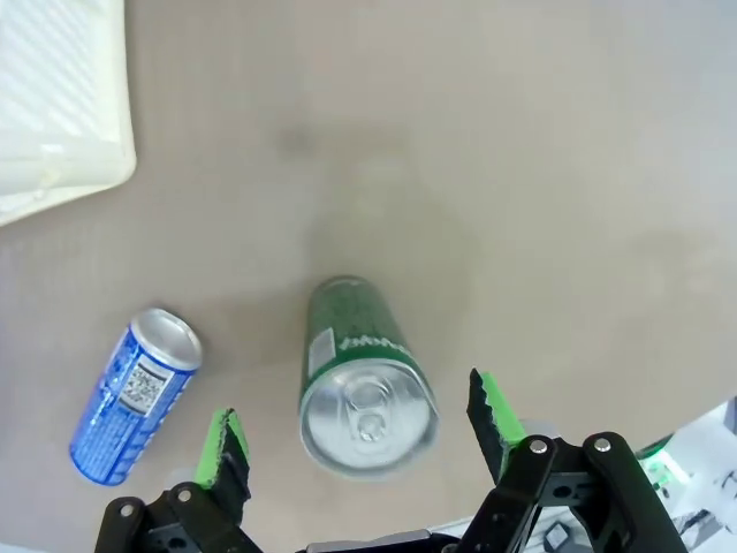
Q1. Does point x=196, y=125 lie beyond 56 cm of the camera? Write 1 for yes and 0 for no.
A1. 0

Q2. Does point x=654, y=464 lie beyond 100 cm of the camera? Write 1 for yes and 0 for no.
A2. 0

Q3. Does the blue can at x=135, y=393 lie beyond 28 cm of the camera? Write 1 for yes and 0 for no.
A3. 0

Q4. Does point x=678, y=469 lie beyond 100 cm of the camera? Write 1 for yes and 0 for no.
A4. 0

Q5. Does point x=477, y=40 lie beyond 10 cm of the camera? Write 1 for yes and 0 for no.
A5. 1

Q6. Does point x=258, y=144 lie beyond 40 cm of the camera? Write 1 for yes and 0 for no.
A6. 0

